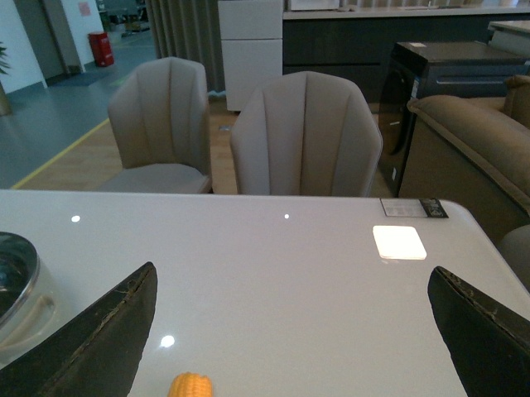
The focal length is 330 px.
Could you work out how far sideways the hand has to go to line up with the corn? Roughly is fine. Answer in a sentence.
Answer:
It's 10 cm to the left.
How far does the TCP still need to travel forward to reach the level of the corn? Roughly is fine. Tell me briefly.
Answer:
Around 14 cm to go.
